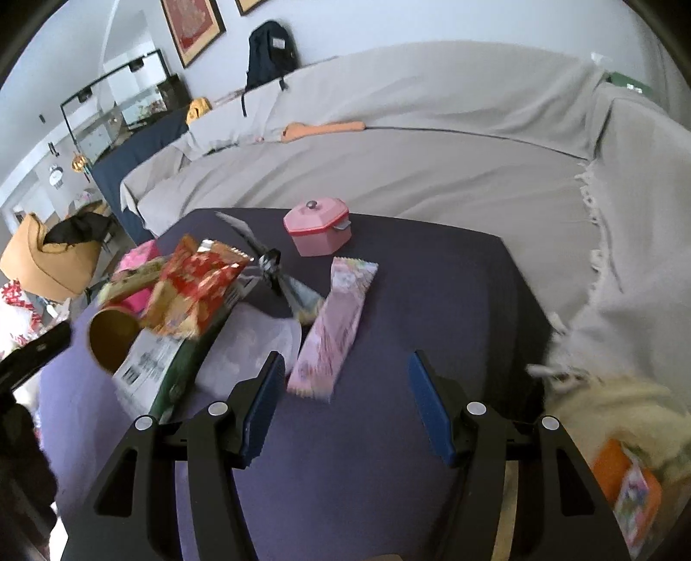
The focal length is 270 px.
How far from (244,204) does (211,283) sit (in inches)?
15.89

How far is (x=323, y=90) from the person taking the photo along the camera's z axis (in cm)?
76.7

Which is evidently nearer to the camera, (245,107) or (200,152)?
(245,107)

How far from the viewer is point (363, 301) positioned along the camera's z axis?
0.20 m

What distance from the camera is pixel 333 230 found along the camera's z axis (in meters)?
0.25

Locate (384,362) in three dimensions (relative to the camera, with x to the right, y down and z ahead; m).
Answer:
(0.024, 0.046, 0.164)

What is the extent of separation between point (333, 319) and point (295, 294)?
46 mm

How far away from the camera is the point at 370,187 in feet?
1.36

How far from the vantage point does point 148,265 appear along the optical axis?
0.750 feet

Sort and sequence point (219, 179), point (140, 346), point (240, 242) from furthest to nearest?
1. point (219, 179)
2. point (240, 242)
3. point (140, 346)

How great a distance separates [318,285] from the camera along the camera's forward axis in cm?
23.2

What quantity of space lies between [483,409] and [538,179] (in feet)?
1.49

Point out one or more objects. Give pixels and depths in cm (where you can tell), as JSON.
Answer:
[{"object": "beige trash bag", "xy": [622, 432]}, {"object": "pink lidded pot", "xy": [318, 231], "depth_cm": 24.4}, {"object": "red snack bag", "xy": [194, 289], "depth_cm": 17.7}, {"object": "pink wrapper", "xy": [335, 332], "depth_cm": 17.8}, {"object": "backpack", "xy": [270, 52]}]

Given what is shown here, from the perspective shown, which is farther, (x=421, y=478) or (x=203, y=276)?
(x=203, y=276)

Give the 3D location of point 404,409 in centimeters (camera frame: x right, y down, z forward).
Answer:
(3.3, 6.8, 13.9)

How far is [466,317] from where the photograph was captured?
171 millimetres

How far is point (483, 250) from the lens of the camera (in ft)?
0.70

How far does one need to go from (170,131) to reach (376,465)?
237.3cm
